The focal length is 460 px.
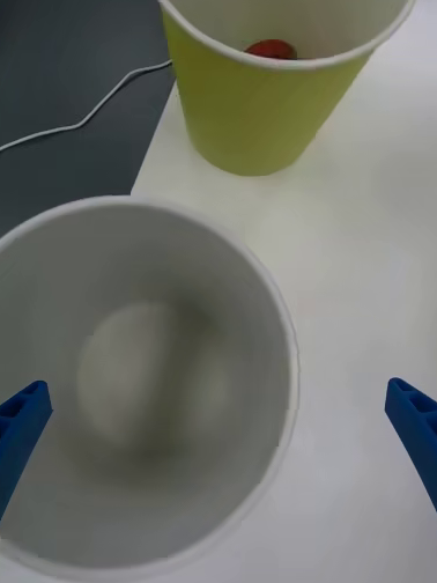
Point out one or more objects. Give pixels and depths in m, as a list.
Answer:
- red can [269, 48]: 0.491 m
- gray bin [281, 354]: 0.279 m
- green bin [253, 117]: 0.377 m

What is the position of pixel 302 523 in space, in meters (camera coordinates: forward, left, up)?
(0.463, -0.083, -0.230)

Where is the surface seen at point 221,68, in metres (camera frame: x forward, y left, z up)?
(0.318, -0.002, 0.161)

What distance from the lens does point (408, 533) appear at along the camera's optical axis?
466mm

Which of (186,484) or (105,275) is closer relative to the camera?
(186,484)

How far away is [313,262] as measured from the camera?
1.703 feet

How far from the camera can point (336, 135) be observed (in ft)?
1.819

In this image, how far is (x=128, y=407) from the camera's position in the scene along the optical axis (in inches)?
18.36

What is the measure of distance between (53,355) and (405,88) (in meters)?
0.533

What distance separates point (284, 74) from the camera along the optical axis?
1.014 feet

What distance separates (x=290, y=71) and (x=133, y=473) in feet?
1.126

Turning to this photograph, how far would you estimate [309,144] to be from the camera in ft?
1.688

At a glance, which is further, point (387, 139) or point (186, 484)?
point (387, 139)

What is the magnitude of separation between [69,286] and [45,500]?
160mm

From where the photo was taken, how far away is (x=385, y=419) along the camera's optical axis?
48.7cm

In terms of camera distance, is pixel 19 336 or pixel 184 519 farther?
pixel 19 336

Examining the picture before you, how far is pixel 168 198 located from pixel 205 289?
18.4 centimetres

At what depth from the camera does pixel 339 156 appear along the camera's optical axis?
0.549 metres
